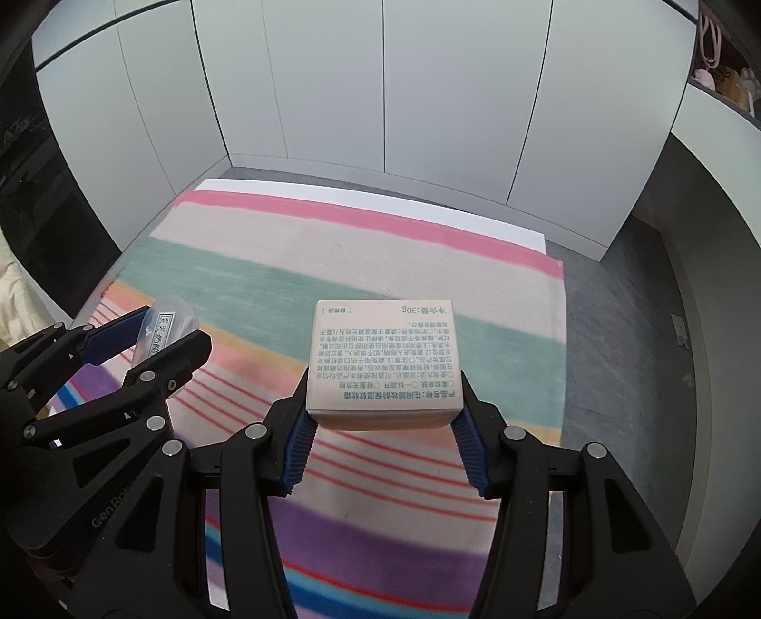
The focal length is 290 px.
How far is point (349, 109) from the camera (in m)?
0.884
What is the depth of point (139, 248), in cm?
33.1
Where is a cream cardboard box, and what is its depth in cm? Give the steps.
Location: (384, 357)
Opposite edges: (308, 366), (459, 363)
Span in the image = √((459 − 308)² + (366 − 363)²) = 151 px
Actual span ≈ 5.1 cm
Depth = focal length × actual span / span in the image = 290 × 5.1 / 151 = 9.8 cm
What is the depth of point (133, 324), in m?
0.124
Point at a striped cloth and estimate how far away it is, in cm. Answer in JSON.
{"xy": [361, 266], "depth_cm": 29.7}
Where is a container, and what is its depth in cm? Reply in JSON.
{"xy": [164, 328], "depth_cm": 12.7}
